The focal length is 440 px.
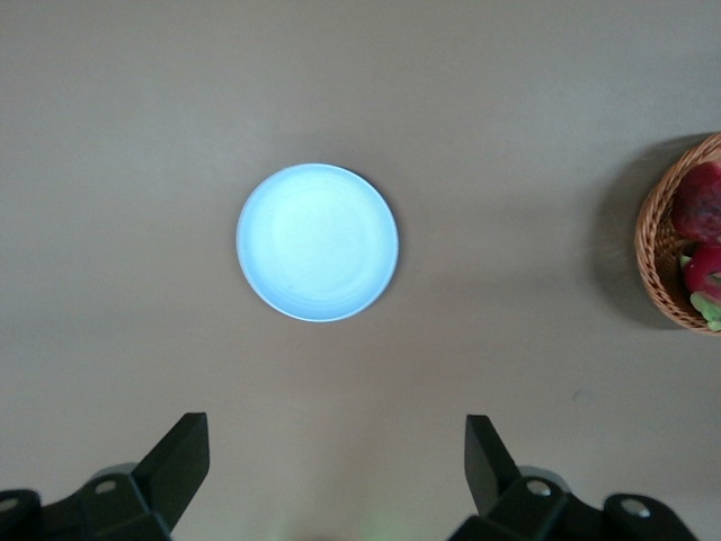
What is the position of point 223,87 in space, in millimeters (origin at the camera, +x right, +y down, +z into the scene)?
(-170, -228, 526)

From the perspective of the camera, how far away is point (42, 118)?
0.538m

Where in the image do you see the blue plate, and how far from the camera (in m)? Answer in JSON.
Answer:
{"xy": [316, 242], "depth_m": 0.562}

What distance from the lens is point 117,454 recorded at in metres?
0.646

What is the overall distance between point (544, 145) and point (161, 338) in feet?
1.850

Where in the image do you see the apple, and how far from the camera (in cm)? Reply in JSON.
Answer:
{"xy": [699, 206], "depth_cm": 44.8}

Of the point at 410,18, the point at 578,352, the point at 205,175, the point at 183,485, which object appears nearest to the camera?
the point at 183,485

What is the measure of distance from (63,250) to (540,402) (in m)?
0.684

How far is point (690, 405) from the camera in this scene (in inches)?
24.00

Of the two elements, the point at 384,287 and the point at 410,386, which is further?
the point at 410,386

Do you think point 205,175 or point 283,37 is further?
point 205,175

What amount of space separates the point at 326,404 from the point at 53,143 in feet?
1.611

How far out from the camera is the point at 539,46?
50.9 cm

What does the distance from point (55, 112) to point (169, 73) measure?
0.153m

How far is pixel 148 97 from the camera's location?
20.87 inches

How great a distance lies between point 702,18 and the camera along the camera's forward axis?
1.637 ft

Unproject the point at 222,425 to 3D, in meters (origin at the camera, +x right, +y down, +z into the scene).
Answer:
(-0.206, 0.218, 0.632)

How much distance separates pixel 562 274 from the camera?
1.873 feet

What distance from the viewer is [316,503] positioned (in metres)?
0.658
